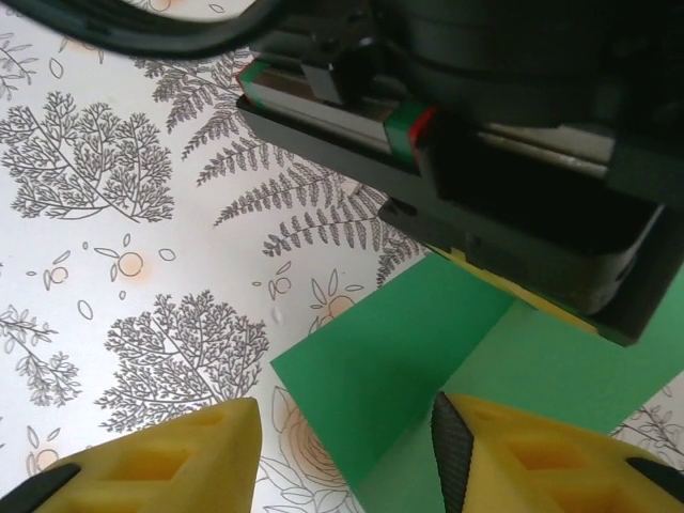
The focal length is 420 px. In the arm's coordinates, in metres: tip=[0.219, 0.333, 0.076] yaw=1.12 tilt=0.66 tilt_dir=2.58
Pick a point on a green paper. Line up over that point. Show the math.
Green paper: pixel (364, 376)
Spot straight below the gripper: (335, 390)
Error right in the image ≈ 0.011 m
Error up in the image ≈ 0.004 m
Image right, in the arm's axes = (cos(yaw), sin(yaw)) = (cos(1.12), sin(1.12)) = (0.436, 0.900)
Image up, in the arm's axes = (-sin(yaw), cos(yaw)) = (-0.900, 0.436)
Move = error right * image right + error up * image up = 0.011 * (0.436, 0.900) + 0.004 * (-0.900, 0.436) = (0.001, 0.012) m
Target = tip + move = (0.219, 0.333) + (0.001, 0.012) = (0.220, 0.345) m
Distance to move = sqrt(0.001^2 + 0.012^2) = 0.012 m
Lined up before the move (within 0.02 m)? 0.012 < 0.02, so yes
